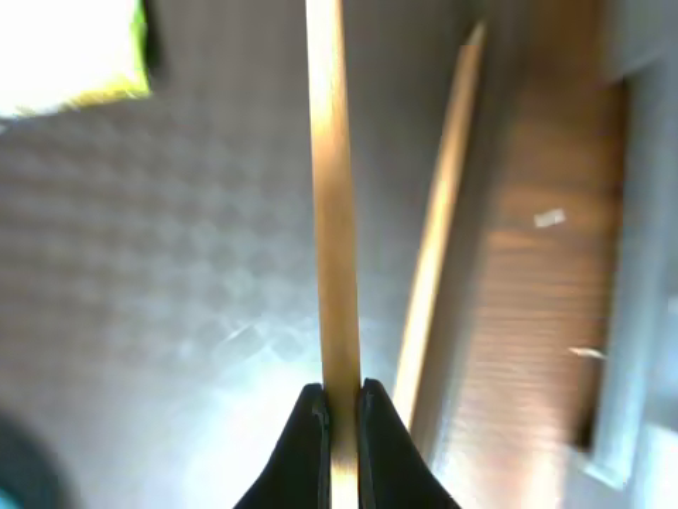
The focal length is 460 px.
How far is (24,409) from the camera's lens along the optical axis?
232 millimetres

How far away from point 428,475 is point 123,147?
0.674 ft

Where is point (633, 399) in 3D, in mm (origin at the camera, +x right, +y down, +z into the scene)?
(128, 63, 196)

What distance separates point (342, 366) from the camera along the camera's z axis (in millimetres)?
86

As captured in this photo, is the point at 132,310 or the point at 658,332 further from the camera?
the point at 132,310

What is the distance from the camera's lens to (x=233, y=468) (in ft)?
0.726

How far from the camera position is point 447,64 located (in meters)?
0.194

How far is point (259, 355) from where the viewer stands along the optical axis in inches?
8.47

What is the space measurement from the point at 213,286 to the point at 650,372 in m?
0.197

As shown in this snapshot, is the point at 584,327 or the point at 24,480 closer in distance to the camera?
the point at 584,327

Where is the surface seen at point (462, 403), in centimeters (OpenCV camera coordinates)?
(5.6, 6.8, 20.8)

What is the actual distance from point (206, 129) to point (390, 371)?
138 millimetres

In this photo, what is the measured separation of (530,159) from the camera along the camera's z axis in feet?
0.640

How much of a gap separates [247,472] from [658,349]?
194mm

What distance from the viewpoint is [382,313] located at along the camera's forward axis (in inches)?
8.14

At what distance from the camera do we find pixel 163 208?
21.5 centimetres

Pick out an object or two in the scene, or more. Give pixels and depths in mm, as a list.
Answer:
- dark brown serving tray (112, 283): 221 mm

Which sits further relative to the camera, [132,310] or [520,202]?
[132,310]
